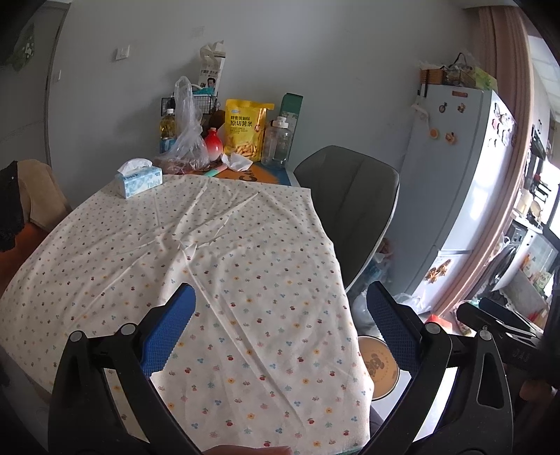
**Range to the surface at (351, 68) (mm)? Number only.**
889

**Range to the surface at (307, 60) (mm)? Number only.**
871

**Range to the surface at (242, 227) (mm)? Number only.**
479

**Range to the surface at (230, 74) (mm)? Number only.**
882

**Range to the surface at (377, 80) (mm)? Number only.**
918

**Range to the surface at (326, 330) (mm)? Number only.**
283

